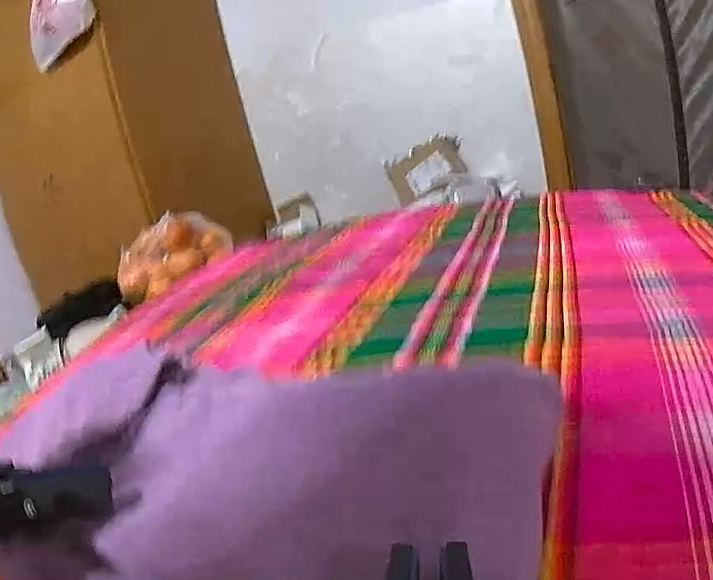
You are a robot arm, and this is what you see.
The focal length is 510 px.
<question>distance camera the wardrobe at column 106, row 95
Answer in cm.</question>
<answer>That's 121.0 cm.</answer>
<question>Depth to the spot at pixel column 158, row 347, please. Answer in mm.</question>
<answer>About 483 mm from the camera.</answer>
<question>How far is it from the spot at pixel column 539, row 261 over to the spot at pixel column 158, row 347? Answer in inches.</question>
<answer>That's roughly 14.6 in.</answer>
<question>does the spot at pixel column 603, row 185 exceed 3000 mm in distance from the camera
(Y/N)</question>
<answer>N</answer>
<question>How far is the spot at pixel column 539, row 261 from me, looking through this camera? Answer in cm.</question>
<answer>Around 40.2 cm.</answer>
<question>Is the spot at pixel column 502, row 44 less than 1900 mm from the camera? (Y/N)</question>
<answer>Y</answer>
